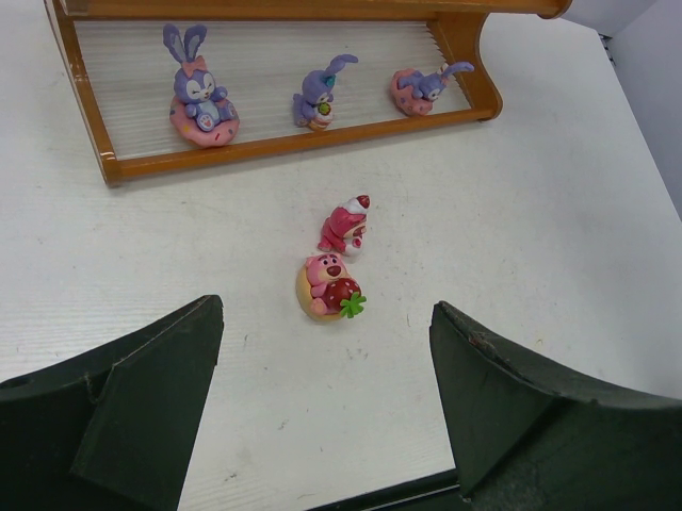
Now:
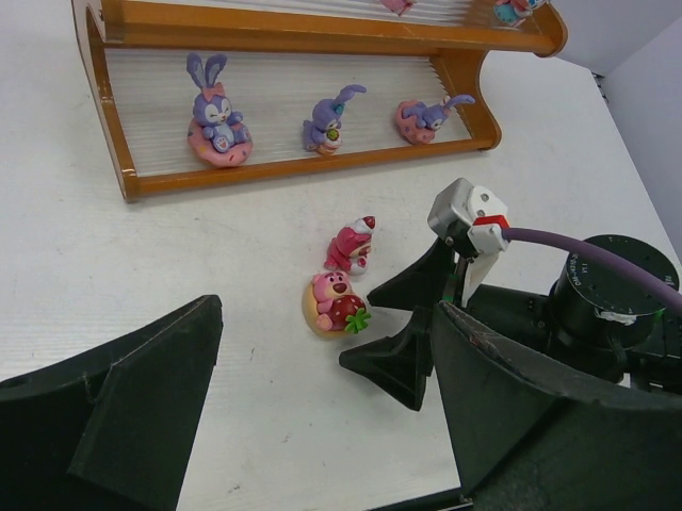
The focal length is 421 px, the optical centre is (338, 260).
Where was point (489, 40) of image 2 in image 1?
[489, 2]
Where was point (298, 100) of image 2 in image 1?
[288, 72]
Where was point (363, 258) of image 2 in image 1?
[358, 238]
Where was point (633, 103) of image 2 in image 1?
[641, 66]
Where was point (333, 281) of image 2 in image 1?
[326, 264]
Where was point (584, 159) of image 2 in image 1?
[588, 127]
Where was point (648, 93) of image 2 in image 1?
[657, 54]
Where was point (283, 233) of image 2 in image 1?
[275, 215]
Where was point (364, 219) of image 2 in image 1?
[358, 199]
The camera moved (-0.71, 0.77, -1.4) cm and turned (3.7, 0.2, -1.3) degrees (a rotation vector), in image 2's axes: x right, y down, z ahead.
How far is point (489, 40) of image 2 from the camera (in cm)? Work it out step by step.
Same point in image 1: (489, 2)
Lens distortion: small
With the camera's turn undone = (489, 2) rotated by (-3.7, -0.2, 1.3) degrees = (487, 42)
Parallax in x = 487 - 489 = -2 px, too small to triangulate
Estimated depth ≈ 42.3 cm
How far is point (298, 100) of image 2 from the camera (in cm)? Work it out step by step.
Same point in image 1: (288, 72)
Lens distortion: small
With the camera's turn undone = (288, 72) rotated by (-3.7, -0.2, 1.3) degrees = (292, 103)
Parallax in x = 292 - 298 = -6 px, too small to triangulate
Estimated depth ≈ 49.8 cm
